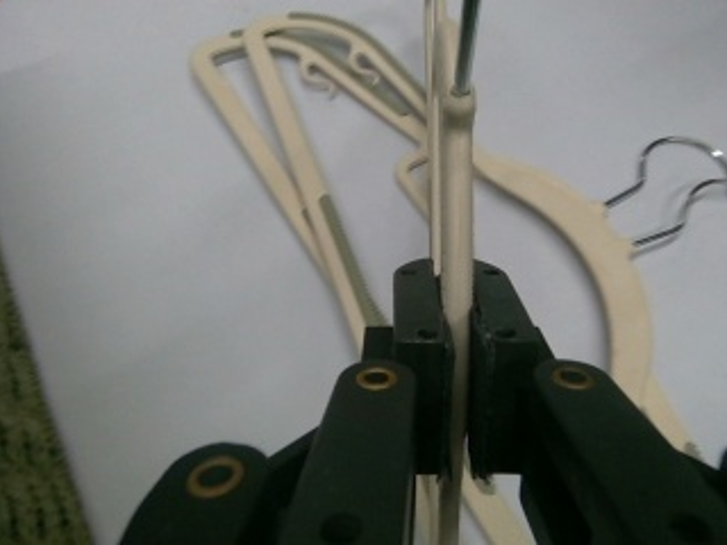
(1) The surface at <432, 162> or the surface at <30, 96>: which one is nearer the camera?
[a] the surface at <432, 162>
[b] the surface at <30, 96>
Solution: a
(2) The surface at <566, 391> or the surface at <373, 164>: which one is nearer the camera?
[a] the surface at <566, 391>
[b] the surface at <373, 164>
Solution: a
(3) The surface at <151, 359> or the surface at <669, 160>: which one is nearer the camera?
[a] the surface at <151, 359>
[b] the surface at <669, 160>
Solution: a
